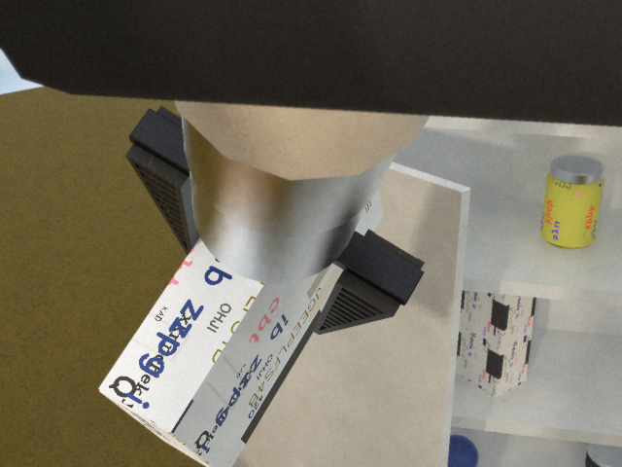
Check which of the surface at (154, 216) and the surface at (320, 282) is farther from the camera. the surface at (154, 216)
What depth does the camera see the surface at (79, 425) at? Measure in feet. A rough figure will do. ~7 feet
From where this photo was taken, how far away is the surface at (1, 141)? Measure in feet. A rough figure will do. ~13 feet
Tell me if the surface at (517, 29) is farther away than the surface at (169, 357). nope
